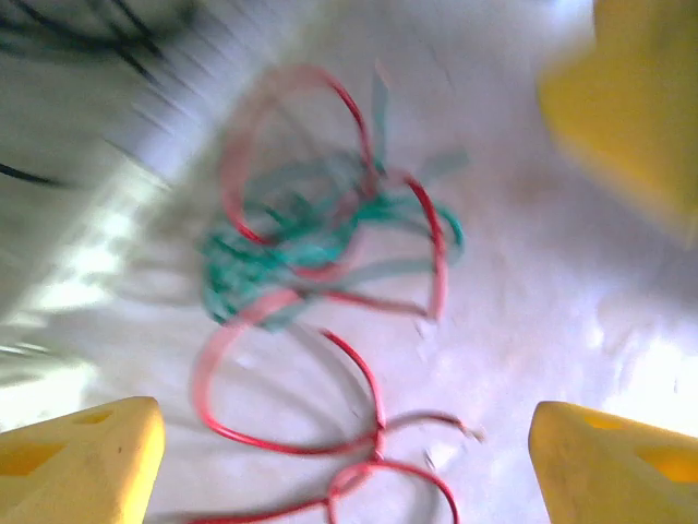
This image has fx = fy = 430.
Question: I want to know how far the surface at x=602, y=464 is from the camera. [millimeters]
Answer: around 70 millimeters

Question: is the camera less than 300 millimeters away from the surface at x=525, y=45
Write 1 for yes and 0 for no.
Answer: 1

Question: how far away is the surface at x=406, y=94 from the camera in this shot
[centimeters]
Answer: around 20.5 centimeters

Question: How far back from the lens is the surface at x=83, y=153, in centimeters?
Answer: around 18.2 centimeters

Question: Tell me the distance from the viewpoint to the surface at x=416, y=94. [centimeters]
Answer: around 20.6 centimeters

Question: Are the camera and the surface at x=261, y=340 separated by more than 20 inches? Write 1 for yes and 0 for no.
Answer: 0

